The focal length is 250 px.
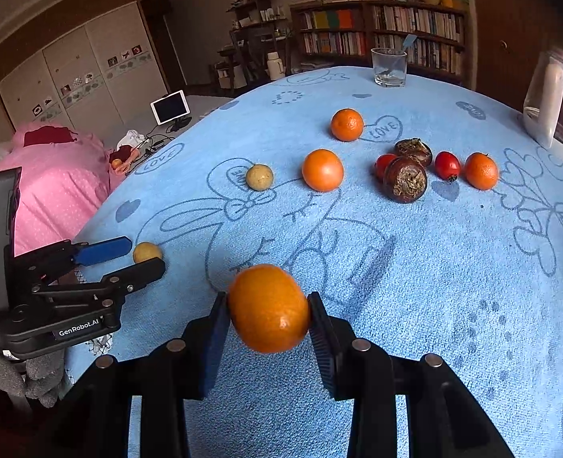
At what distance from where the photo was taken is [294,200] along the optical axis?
217 millimetres

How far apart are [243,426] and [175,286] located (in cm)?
11.5

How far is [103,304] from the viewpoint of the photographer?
0.356 feet

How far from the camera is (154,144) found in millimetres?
1253

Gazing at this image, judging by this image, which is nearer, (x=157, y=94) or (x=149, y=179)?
(x=149, y=179)

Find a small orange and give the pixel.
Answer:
(482,170)

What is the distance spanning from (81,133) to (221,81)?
2370 millimetres

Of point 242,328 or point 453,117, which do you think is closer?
point 242,328

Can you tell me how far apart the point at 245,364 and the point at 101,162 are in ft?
4.487

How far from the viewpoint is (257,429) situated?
0.097 metres

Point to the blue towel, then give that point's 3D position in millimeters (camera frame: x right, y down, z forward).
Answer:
(409,296), at (82, 42, 138)

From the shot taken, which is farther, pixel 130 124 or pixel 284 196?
pixel 130 124

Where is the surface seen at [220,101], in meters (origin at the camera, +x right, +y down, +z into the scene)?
(-0.449, -0.975, 1.663)

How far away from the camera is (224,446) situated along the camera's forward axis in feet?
0.294

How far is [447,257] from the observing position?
151 mm

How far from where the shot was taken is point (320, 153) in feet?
0.679

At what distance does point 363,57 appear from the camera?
1651 mm

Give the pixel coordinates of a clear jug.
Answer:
(555, 103)

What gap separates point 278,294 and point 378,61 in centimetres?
49.5

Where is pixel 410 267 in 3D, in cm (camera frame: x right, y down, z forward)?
(8.9, 2.6, 15.2)

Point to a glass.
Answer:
(388,68)
